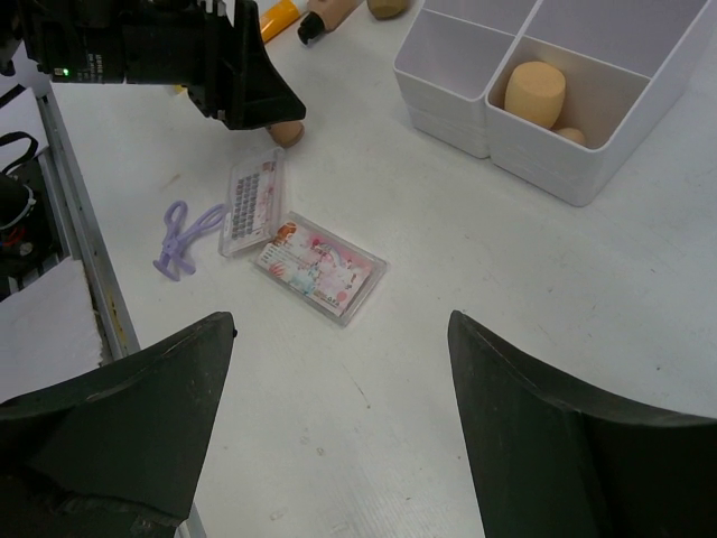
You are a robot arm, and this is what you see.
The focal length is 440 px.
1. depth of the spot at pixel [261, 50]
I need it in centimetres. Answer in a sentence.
The distance between the camera and the spot at pixel [261, 50] comes out to 35.9 centimetres.
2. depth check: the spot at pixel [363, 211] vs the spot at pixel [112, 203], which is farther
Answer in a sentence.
Of the spot at pixel [363, 211] and the spot at pixel [112, 203], the one farther from the camera is the spot at pixel [112, 203].
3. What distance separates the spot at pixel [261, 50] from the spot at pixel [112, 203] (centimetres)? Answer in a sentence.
The distance from the spot at pixel [261, 50] to the spot at pixel [112, 203] is 29.3 centimetres.
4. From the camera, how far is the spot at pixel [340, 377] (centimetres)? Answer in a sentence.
The spot at pixel [340, 377] is at a depth of 34.3 centimetres.
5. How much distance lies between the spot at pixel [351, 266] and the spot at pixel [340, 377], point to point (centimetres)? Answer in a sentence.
The distance separating the spot at pixel [351, 266] and the spot at pixel [340, 377] is roughly 9.0 centimetres.
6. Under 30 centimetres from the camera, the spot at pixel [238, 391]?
Nope.
